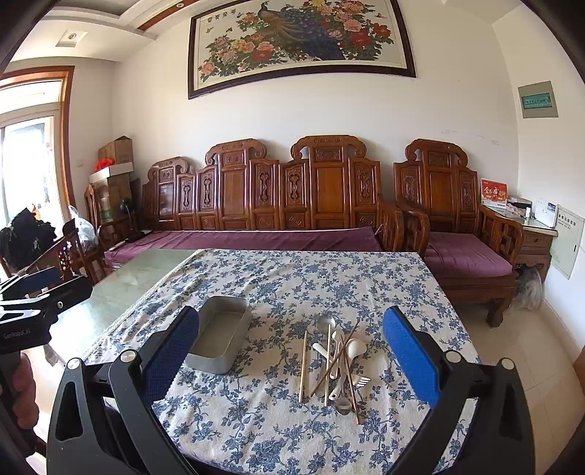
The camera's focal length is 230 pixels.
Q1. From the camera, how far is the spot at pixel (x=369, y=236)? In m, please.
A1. 1.312 meters.

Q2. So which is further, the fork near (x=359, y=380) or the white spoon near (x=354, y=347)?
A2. the white spoon

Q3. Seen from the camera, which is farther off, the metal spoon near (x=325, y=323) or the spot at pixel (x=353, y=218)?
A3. The spot at pixel (x=353, y=218), it's more distant.

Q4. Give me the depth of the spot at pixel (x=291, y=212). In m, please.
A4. 1.559 meters, roughly.

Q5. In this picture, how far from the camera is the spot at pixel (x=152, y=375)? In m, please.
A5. The depth is 0.061 meters.

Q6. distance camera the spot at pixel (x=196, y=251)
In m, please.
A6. Close to 1.004 meters.

